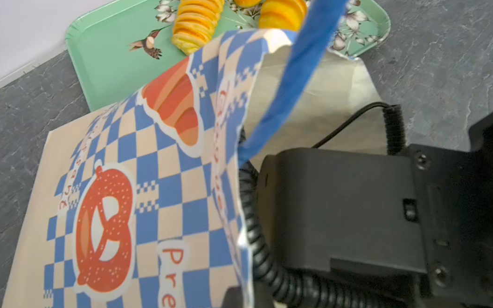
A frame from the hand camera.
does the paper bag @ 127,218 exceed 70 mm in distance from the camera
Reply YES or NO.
YES
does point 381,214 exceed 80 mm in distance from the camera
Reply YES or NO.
YES
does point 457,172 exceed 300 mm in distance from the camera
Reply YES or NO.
NO
